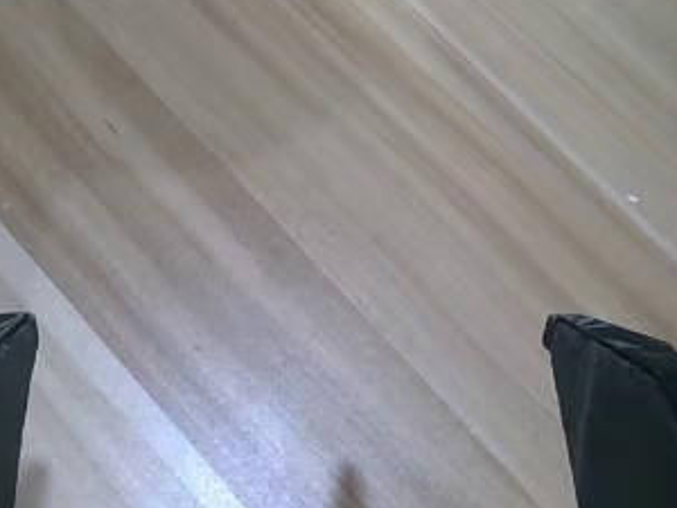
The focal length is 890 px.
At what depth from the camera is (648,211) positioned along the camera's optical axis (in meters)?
0.265

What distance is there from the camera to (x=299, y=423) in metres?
0.226

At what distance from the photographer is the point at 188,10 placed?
26.3 centimetres

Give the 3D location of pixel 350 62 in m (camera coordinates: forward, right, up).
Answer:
(0.266, 0.003, 0.056)

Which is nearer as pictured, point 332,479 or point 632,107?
point 332,479

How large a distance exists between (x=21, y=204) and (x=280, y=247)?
0.071 meters

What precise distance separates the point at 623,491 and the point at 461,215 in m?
0.151

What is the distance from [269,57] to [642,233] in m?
0.116

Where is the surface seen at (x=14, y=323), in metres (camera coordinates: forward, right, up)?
(0.118, -0.044, -0.009)

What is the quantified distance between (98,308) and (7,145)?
0.053 meters

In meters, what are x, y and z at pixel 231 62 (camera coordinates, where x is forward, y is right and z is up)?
(0.259, -0.031, 0.055)

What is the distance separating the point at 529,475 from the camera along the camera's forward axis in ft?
0.762

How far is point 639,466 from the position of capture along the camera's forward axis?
0.344ft

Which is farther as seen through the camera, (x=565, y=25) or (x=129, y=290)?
(x=565, y=25)

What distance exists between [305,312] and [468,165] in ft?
0.212

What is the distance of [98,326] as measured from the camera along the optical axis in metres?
0.225

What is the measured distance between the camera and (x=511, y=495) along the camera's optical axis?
0.753 ft

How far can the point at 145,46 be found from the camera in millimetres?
256

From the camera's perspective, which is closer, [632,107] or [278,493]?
[278,493]

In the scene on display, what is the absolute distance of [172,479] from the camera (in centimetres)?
21.5

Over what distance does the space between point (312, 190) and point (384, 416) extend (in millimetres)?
65
